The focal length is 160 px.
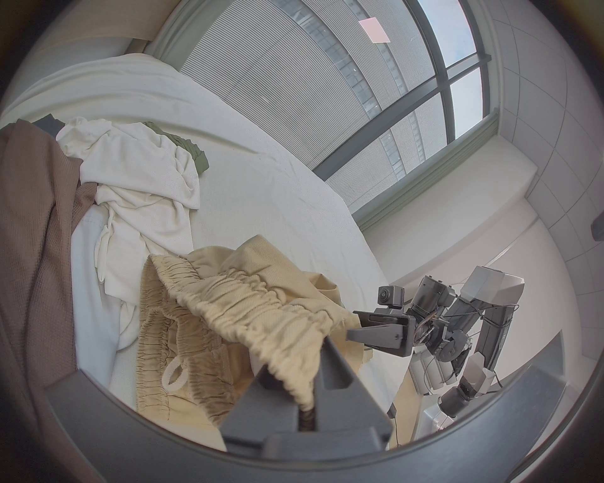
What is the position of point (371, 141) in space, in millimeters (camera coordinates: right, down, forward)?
(604, -865, 1206)

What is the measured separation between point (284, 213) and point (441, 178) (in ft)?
7.349

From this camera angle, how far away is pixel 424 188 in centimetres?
166.9

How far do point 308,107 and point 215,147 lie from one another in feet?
3.342

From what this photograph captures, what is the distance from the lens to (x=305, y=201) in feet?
2.171

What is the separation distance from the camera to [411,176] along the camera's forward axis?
1.517 metres

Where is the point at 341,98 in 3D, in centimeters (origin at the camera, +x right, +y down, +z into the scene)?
(30.7, -110.2, 98.6)

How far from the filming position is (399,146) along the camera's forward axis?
1.313 meters

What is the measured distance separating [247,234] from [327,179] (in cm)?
135.9

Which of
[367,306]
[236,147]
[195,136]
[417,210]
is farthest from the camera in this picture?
[417,210]

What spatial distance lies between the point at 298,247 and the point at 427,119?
1846 millimetres

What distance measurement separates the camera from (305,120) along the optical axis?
3.557 feet

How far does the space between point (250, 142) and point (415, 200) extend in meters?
2.047

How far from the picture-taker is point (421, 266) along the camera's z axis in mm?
1658

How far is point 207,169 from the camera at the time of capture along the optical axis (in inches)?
12.00

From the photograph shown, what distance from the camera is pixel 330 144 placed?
130.9 cm

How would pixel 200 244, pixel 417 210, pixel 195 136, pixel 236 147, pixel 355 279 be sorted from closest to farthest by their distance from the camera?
1. pixel 200 244
2. pixel 195 136
3. pixel 236 147
4. pixel 355 279
5. pixel 417 210

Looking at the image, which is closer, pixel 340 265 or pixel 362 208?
pixel 340 265

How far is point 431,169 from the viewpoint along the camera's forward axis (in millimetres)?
1430

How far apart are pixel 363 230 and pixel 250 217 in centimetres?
191.1

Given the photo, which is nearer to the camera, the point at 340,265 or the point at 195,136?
the point at 195,136

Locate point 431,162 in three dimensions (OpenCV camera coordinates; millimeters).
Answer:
(1438, -878, 1392)

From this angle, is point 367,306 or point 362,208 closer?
point 367,306
